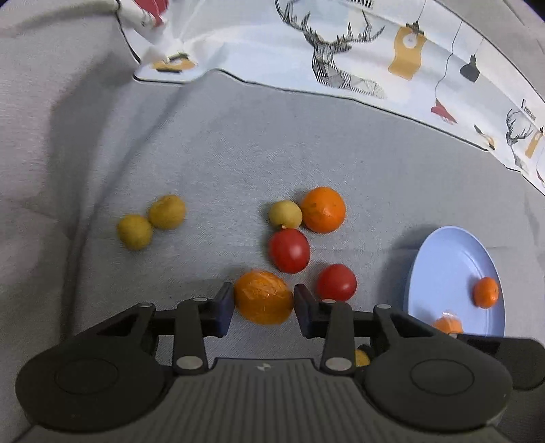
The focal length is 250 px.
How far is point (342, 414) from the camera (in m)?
0.042
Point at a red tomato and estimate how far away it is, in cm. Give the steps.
Pixel: (288, 245)
Opposite edges: (282, 230), (297, 271)
Span in the image = √((297 − 282)² + (271 − 230)²) = 44 px
Real span ≈ 3.3 cm
Distance from the camera = focal length × real span ÷ span in the image = 250 × 3.3 ÷ 44 = 18.8 cm
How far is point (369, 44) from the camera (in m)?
0.323
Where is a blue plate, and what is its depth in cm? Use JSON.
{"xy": [451, 262], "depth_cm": 23.7}
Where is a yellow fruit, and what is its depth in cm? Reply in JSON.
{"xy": [167, 213], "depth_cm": 17.8}
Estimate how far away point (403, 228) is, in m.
0.245
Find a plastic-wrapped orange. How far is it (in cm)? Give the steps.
Pixel: (264, 299)
Opposite edges: (263, 270), (263, 324)
Span in the image = 324 − 270 = 54 px
Real span ≈ 3.3 cm
Distance from the camera = focal length × real span ÷ span in the image = 250 × 3.3 ÷ 54 = 15.3 cm
